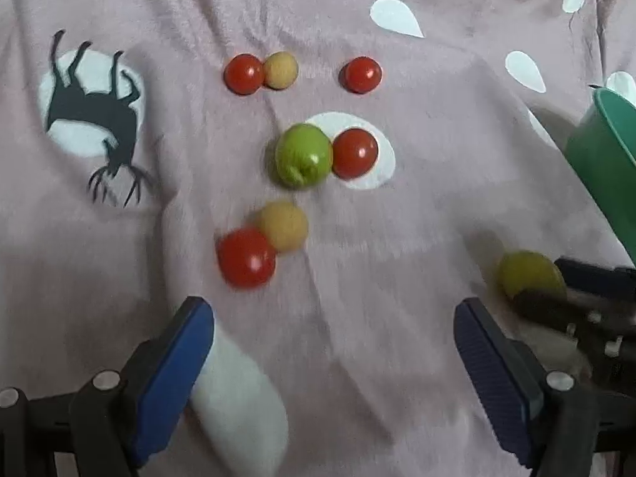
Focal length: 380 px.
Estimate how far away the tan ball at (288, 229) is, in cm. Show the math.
Physical size ~ 2.8 cm
Edges: (267, 202), (302, 247)
Apparent size = sqrt((302 - 267)**2 + (247 - 202)**2) = 57 px
Distance = focal length * physical size / apparent size = 380 * 2.8 / 57 = 18.7 cm
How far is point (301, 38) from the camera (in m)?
0.277
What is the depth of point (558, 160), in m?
0.268
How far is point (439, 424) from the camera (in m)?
0.129
